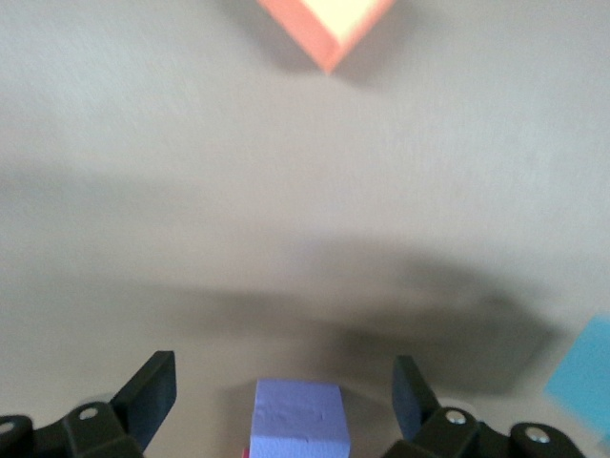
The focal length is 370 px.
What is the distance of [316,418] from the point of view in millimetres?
233

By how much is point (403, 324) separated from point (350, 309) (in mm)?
41

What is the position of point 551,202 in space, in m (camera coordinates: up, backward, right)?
(0.021, -0.253, 0.168)

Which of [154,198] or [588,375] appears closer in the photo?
[154,198]

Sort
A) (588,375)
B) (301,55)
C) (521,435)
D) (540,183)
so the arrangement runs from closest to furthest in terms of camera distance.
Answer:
1. (521,435)
2. (301,55)
3. (540,183)
4. (588,375)

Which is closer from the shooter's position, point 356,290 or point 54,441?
point 54,441

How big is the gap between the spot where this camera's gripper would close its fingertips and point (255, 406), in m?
0.088

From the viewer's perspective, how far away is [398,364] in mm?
143

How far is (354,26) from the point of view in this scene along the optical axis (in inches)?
6.82

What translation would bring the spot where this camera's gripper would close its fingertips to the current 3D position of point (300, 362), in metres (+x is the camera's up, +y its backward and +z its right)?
(-0.030, -0.100, 0.005)

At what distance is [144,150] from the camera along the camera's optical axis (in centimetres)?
23.4

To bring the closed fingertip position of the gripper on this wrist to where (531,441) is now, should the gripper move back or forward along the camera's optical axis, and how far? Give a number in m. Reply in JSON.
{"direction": "back", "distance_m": 0.071}

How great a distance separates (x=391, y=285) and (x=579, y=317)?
145mm

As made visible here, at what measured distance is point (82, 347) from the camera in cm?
25.5

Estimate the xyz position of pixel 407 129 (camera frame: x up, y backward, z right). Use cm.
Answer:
(6.7, -24.0, 6.5)

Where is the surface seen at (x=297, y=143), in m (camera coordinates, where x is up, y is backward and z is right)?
(0.058, -0.238, -0.007)

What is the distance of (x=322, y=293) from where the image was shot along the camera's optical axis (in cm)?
25.6

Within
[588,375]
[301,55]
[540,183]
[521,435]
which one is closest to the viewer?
[521,435]

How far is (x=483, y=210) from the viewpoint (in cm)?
25.1

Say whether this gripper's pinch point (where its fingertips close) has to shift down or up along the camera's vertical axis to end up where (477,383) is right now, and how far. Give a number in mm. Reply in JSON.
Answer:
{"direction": "down", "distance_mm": 50}

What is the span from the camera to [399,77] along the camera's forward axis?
23.4 centimetres

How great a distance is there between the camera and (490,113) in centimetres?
24.0

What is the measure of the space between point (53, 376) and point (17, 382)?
25mm

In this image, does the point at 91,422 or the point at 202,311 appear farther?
the point at 202,311

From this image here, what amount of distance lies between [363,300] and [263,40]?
18.1 centimetres

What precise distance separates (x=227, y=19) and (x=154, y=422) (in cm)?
21.8

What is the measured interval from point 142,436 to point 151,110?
185 mm
